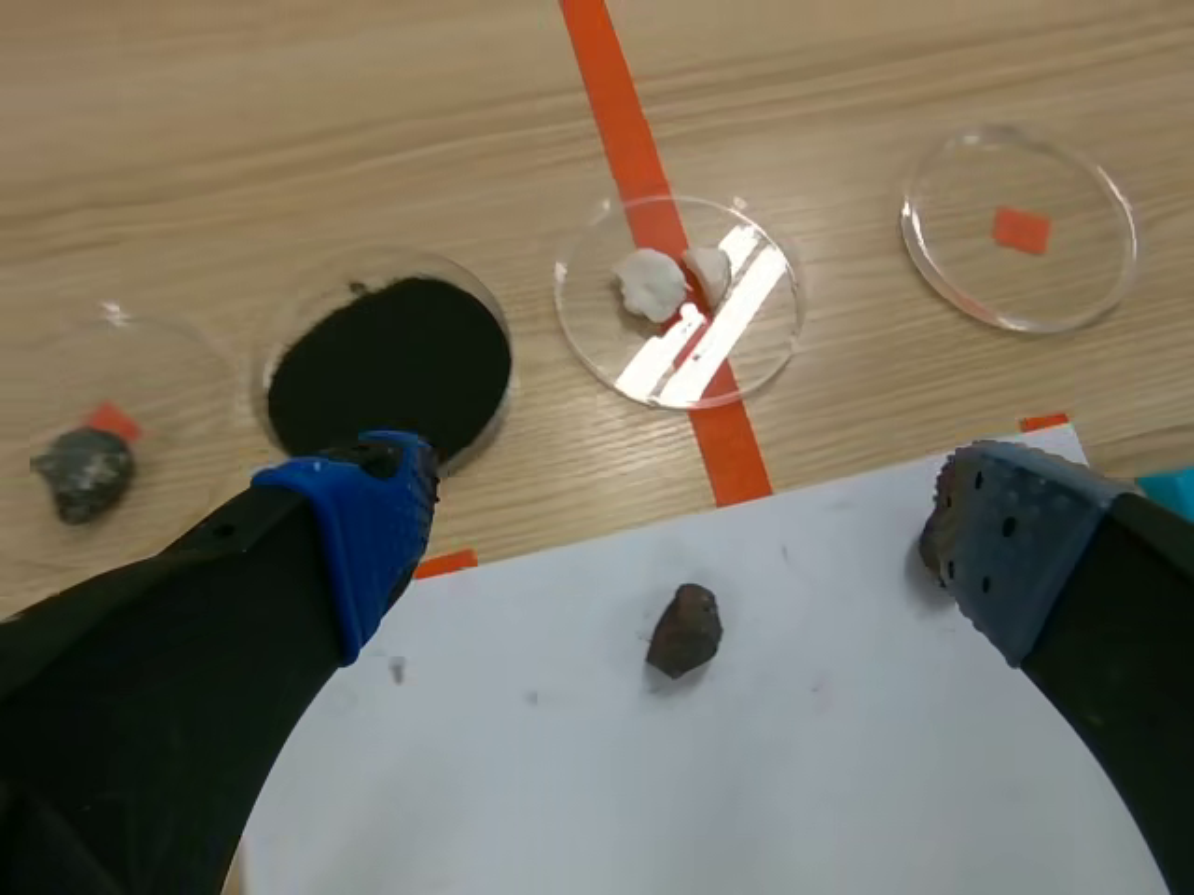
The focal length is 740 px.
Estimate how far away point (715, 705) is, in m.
0.220
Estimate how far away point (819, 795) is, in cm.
21.3
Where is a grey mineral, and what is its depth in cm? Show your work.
Pixel: (84, 465)
Edge pixels: (66, 432), (109, 509)
Apparent size = √((109 − 66)² + (509 − 432)²) = 88 px
Actual size ≈ 2.6 cm
Distance from the camera = focal length × actual size ÷ apparent size = 740 × 2.6 ÷ 88 = 21.9 cm
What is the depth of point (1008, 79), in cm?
29.6
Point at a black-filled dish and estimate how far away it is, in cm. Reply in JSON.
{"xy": [388, 364], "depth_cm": 24.1}
